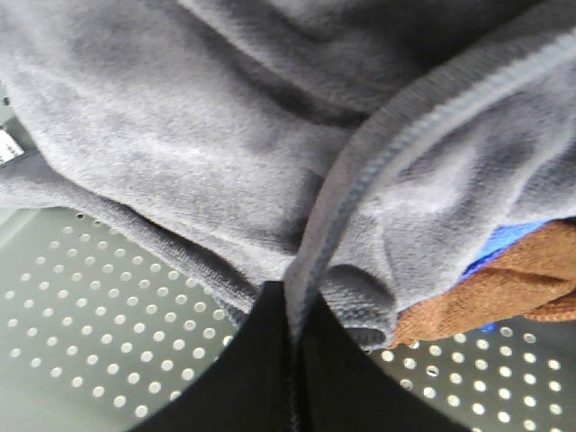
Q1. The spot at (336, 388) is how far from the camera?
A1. I'd estimate 7.0 centimetres.

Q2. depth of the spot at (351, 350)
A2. 8.2 centimetres from the camera.

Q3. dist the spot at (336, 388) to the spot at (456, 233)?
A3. About 8.5 centimetres, straight-line.

